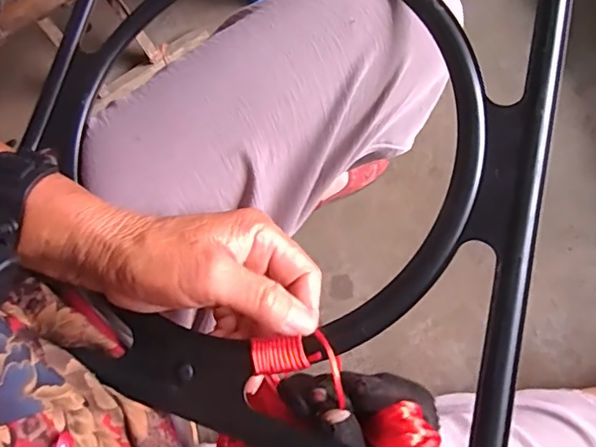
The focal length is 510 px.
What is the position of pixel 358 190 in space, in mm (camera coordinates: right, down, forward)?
(89, -55, 776)

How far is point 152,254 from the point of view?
26.1 centimetres

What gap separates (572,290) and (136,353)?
2.264ft

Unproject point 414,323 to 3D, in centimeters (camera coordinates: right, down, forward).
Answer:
(16.7, 13.8, 78.7)

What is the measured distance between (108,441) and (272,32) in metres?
0.246

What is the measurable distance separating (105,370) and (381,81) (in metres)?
0.235

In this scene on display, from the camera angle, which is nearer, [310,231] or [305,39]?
[305,39]

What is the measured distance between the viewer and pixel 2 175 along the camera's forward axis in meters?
0.270

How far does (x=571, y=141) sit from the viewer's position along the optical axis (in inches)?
31.64

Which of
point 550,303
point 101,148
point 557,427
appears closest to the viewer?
point 101,148

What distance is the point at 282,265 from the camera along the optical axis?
0.958ft

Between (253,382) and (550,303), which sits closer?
(253,382)

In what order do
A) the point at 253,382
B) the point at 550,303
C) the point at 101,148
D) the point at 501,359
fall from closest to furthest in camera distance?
the point at 501,359
the point at 253,382
the point at 101,148
the point at 550,303

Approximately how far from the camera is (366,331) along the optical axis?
28.0 cm

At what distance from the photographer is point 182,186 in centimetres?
30.7

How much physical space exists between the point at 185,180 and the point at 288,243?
0.073 meters

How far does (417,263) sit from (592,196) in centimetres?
64.6

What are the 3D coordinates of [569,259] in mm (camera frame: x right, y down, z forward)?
(397, 45, 792)

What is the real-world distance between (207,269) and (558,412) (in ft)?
1.678

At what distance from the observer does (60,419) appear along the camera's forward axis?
0.801ft

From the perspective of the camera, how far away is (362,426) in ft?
0.919

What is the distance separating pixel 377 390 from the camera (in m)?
0.276

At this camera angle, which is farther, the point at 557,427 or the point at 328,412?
the point at 557,427
